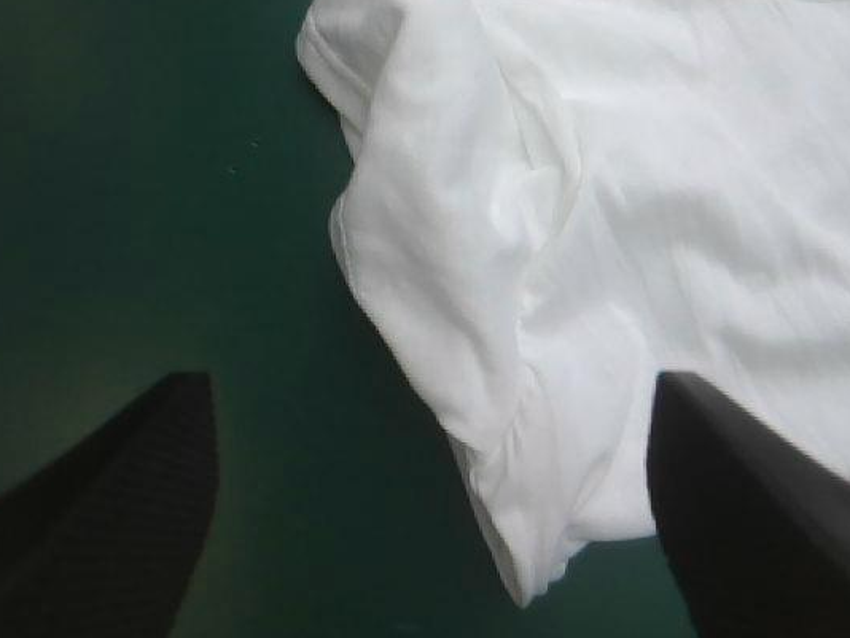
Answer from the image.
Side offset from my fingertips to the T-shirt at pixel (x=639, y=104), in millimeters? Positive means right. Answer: 83
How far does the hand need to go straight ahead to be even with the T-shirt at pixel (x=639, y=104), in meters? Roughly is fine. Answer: 0.20
